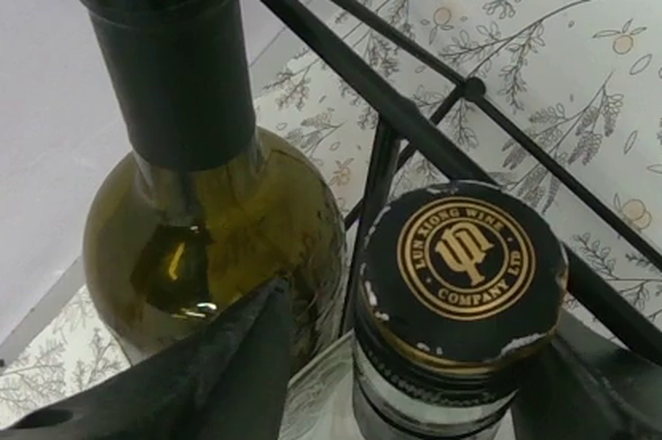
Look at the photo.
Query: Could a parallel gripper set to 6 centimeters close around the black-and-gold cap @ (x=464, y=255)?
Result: Yep
